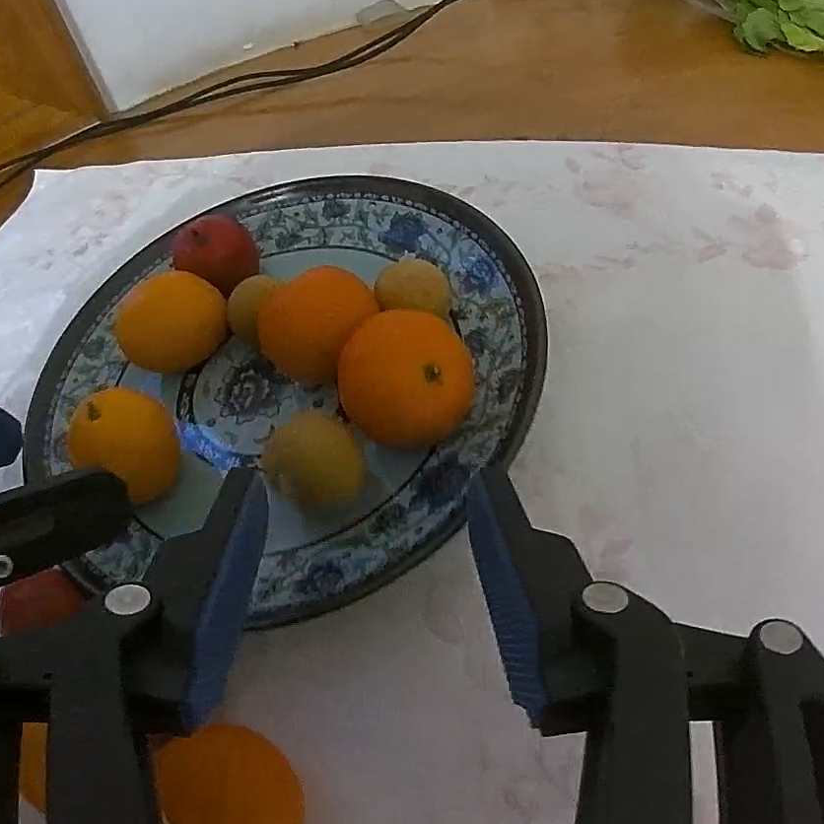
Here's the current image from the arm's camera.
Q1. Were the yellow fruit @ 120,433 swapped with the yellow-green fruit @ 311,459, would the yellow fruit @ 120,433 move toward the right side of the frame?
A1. yes

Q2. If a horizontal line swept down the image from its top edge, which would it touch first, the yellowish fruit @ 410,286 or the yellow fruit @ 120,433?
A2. the yellowish fruit

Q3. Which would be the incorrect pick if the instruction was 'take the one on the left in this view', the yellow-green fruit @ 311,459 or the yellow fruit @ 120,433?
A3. the yellow-green fruit

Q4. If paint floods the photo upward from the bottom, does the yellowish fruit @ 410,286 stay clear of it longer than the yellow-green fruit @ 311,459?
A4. yes

